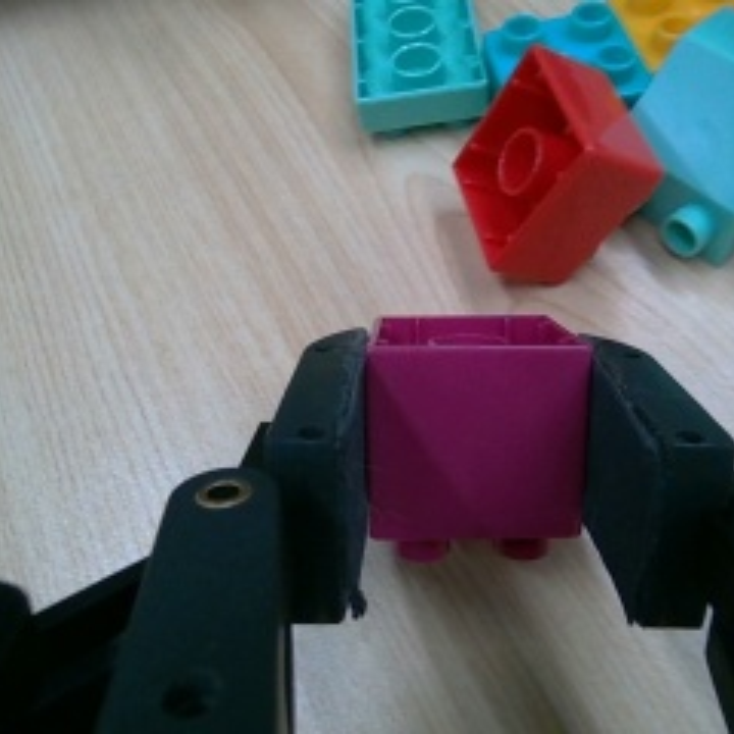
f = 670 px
<question>please estimate depth for the red brick near x=558, y=160</question>
<answer>approx. 4.9 inches</answer>
<question>The red brick near x=558, y=160: how wide?</question>
<answer>approx. 1.4 inches</answer>
<question>I'd like the distance from the camera to the magenta brick near x=475, y=429.</question>
<answer>approx. 3.6 inches</answer>
<question>I want to know how far the magenta brick near x=475, y=429 is from the red brick near x=558, y=160.</question>
<answer>approx. 2.4 inches</answer>
